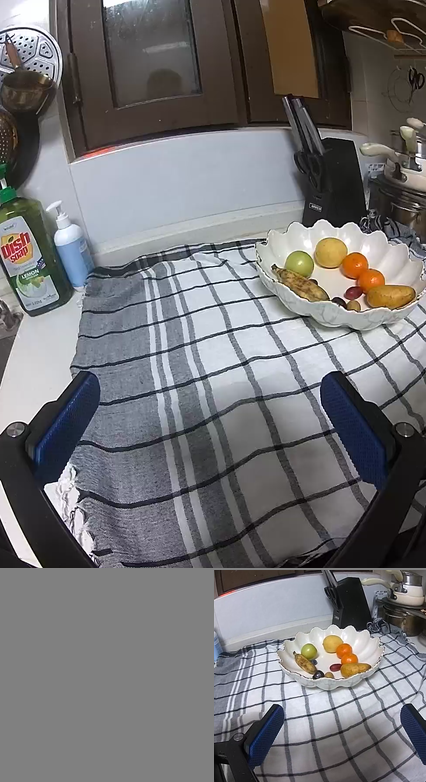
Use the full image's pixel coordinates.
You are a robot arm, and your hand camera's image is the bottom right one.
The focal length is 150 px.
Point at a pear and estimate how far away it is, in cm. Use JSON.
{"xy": [354, 668], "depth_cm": 34.5}
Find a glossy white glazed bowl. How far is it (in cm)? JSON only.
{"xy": [354, 682], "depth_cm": 31.9}
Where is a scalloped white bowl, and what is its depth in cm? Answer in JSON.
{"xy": [365, 641], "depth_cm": 46.6}
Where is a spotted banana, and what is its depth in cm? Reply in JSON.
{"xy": [305, 662], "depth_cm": 39.5}
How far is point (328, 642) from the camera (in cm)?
45.3
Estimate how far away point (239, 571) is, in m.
0.423
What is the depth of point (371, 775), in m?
0.186
